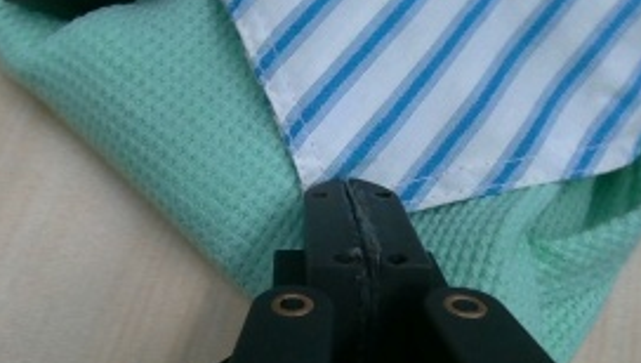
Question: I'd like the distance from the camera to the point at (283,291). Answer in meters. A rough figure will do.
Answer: The point at (283,291) lies at roughly 0.07 meters from the camera.

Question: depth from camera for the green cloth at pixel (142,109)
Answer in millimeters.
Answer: In this image, the depth of the green cloth at pixel (142,109) is roughly 92 millimeters.

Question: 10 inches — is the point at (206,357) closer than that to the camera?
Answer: Yes.

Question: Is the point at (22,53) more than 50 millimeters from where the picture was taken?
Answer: Yes.

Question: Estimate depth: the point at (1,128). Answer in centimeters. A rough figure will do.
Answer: Relative to the camera, the point at (1,128) sits at a depth of 12 centimeters.

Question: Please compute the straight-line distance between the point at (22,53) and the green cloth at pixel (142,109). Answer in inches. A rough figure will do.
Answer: The 3D distance between the point at (22,53) and the green cloth at pixel (142,109) comes to 1 inch.

